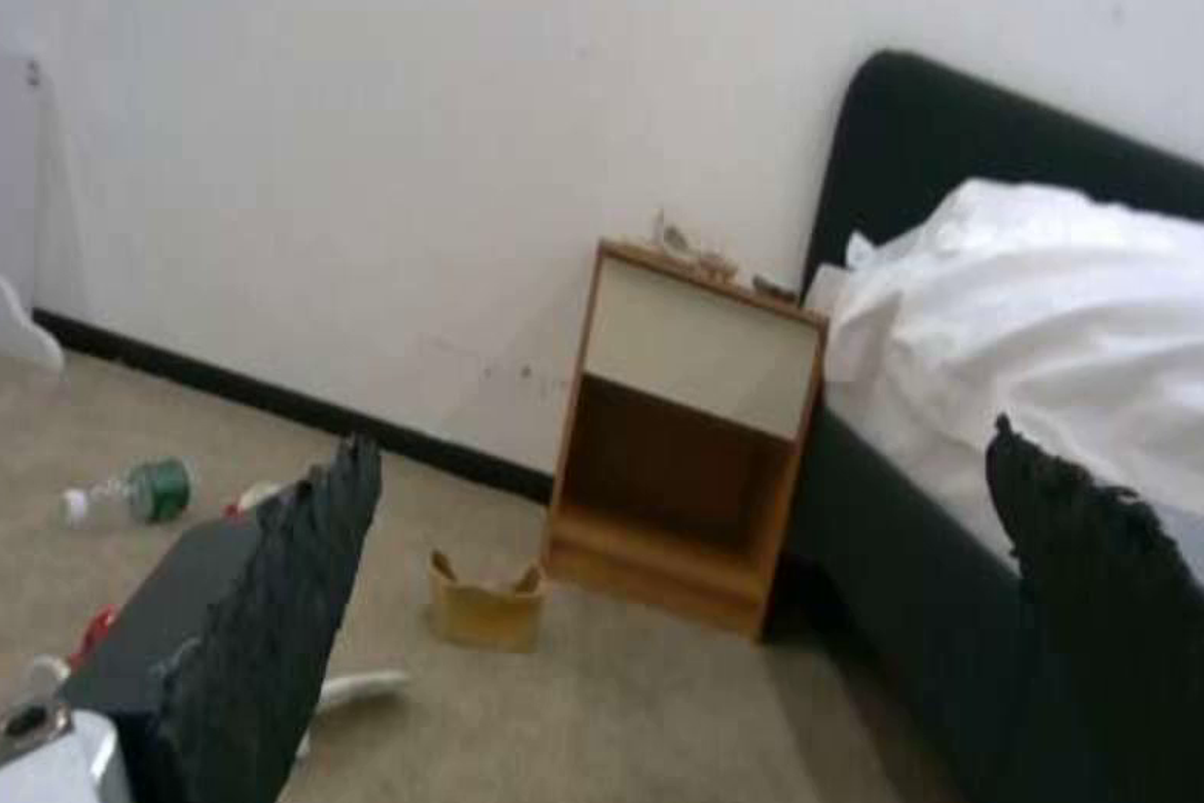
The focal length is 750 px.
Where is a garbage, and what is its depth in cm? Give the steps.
Position in the image: (470, 612)
Endpoints: (430, 595), (541, 609)
Size in pixels = sqrt((541 - 430)^2 + (609 - 595)^2) = 112 px
True size: about 15.1 cm
Depth = focal length * true size / size in pixels = 750 * 15.1 / 112 = 101.1 cm
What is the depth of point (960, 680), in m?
0.75
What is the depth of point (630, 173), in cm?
149.2
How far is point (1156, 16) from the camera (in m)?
1.44
